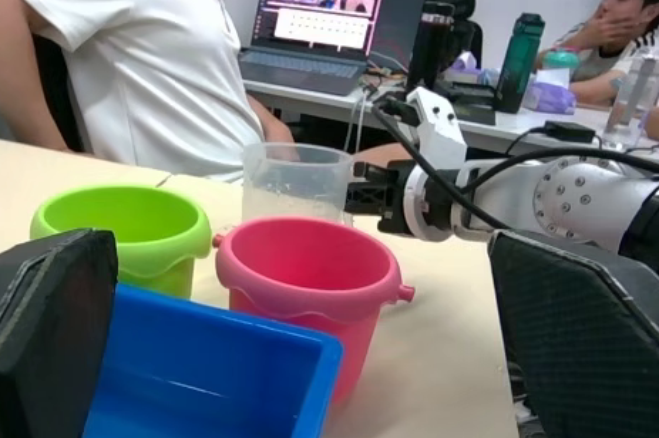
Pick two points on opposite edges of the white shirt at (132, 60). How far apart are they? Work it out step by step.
True span: about 31.4 cm
Edges: (74, 95), (224, 8)
Span in the image = sqrt((224 - 74)^2 + (95 - 8)^2) = 173 px
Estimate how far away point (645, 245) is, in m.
0.303
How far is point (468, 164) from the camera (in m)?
0.404
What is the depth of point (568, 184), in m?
0.342
